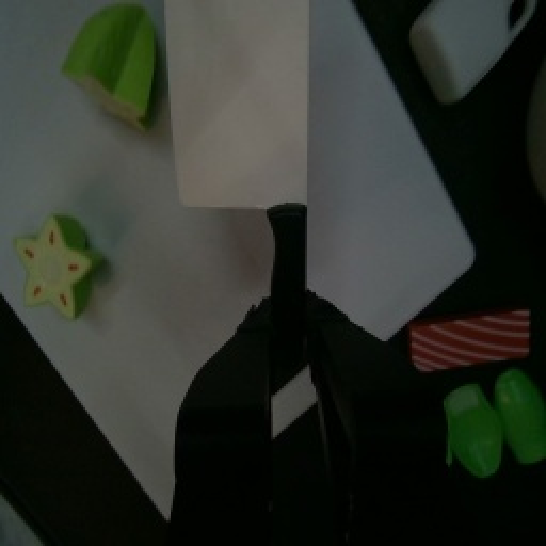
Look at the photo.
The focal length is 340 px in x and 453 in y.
Prompt: Give me the depth of the spot at (493, 344). Answer in centimetres.
Response: 22.2

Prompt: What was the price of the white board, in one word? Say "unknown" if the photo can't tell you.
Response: Unknown

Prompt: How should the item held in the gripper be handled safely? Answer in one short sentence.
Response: Hold it firmly by its black handle and keep the blade away from people.

Prompt: Estimate depth: the white cutting board located at (374, 225). Answer in centimetres.
Response: 21.5

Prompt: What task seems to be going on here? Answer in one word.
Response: Cutting

